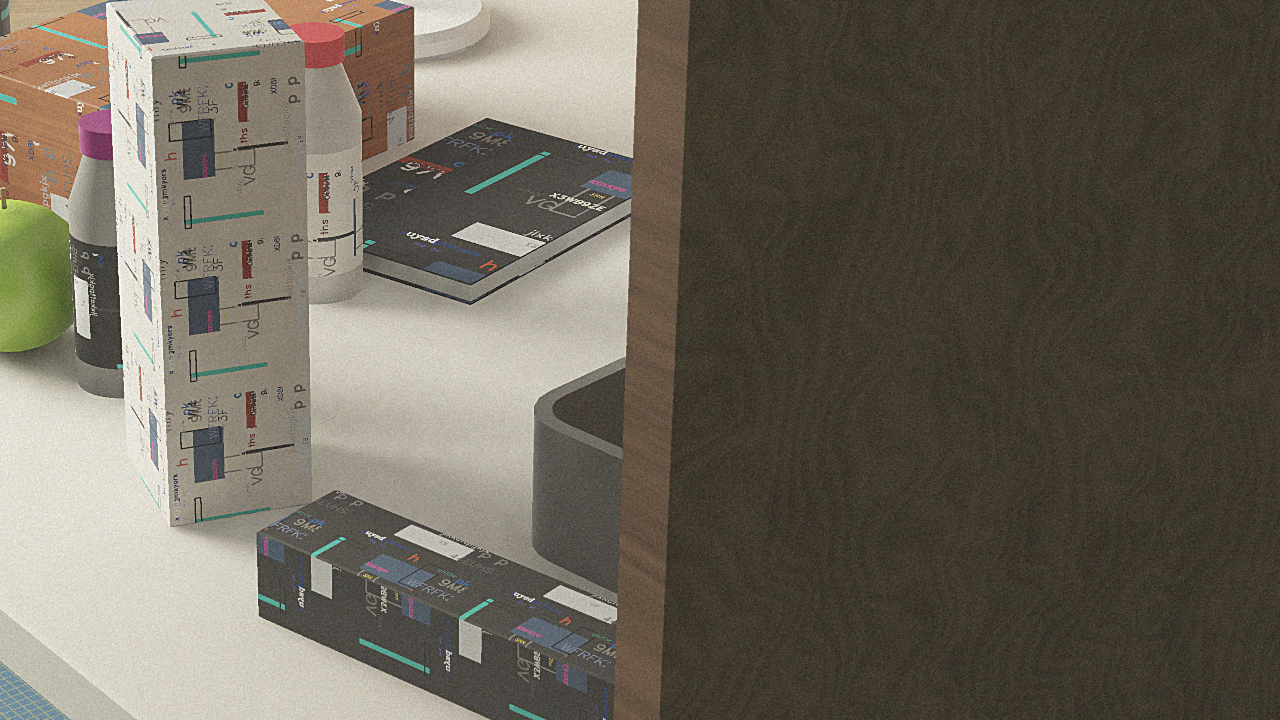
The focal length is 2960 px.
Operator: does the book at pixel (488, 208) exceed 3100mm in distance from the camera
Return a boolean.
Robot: False
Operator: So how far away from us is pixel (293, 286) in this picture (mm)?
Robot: 1235mm.
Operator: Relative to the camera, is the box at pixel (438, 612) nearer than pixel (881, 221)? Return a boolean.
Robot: False
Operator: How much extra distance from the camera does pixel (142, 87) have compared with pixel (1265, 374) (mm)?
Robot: 200mm.
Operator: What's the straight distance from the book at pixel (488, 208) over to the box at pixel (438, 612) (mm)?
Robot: 463mm.
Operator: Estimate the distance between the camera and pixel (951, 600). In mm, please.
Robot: 917mm.
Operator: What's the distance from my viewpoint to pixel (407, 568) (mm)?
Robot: 1155mm.
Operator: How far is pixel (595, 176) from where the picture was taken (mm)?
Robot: 1602mm.
